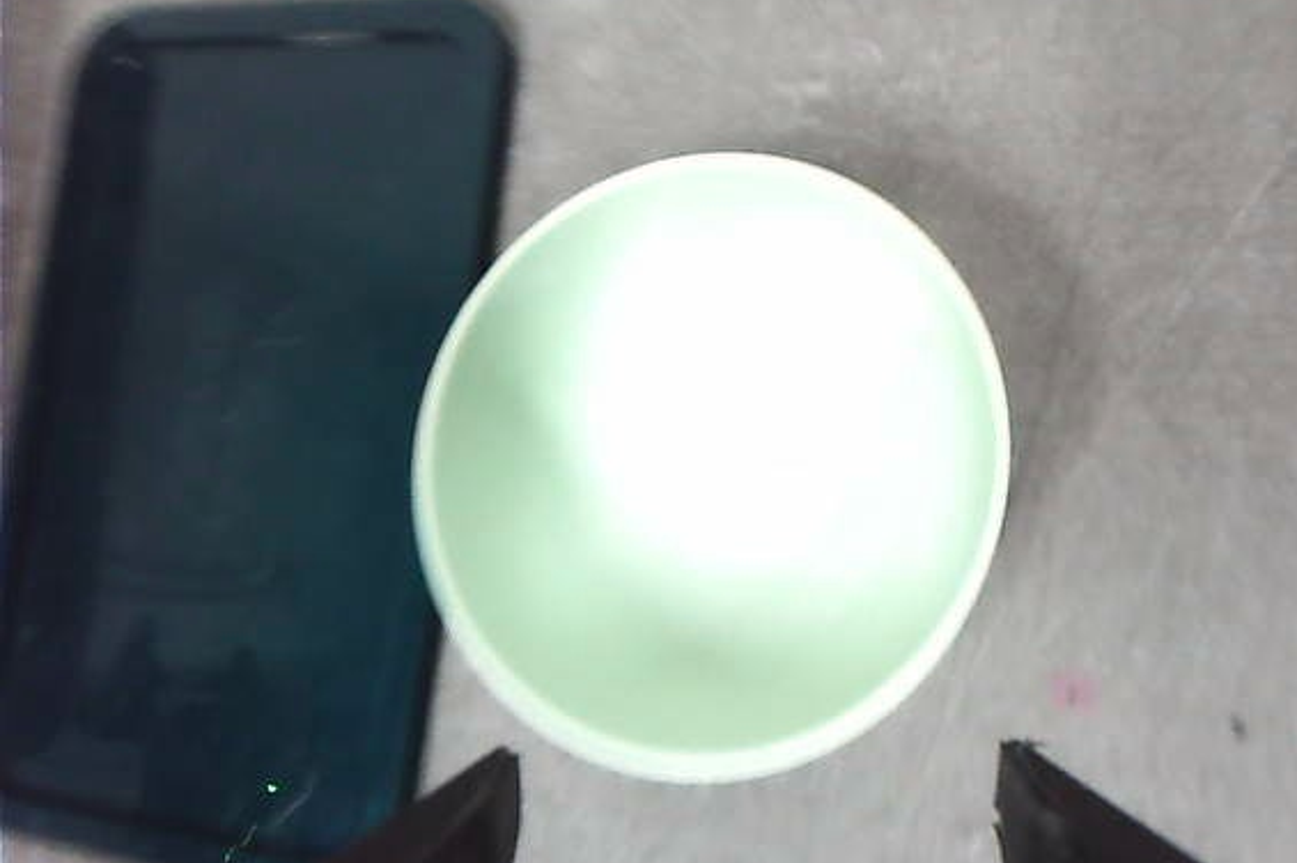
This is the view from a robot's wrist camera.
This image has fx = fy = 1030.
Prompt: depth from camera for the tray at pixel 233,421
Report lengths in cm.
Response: It's 32 cm away.

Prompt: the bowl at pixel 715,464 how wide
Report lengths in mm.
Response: 137 mm wide.

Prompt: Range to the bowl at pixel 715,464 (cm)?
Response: Maybe 29 cm.

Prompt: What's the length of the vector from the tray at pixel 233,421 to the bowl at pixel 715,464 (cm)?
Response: They're about 15 cm apart.

